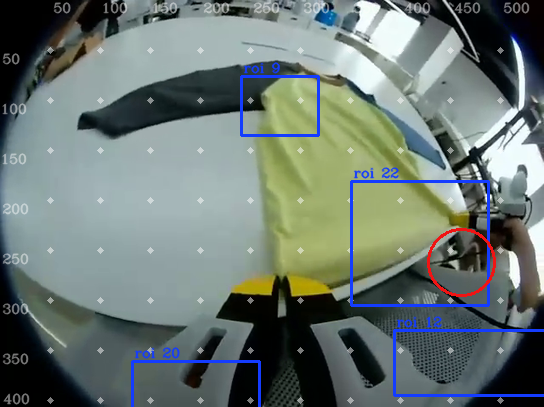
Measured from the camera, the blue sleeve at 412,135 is 372 mm away.
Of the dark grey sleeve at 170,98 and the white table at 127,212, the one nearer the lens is the white table.
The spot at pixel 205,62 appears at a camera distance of 250 mm.
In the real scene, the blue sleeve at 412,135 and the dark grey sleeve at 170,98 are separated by 546 mm, point to point.
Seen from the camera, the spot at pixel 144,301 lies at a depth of 98 mm.
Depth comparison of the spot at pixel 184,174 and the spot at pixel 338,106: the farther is the spot at pixel 338,106.
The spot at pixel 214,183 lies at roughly 161 mm from the camera.
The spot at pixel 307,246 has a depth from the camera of 158 mm.
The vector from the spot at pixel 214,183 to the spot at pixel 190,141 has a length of 61 mm.
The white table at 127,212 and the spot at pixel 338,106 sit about 329 mm from each other.
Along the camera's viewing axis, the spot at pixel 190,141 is 171 mm out.
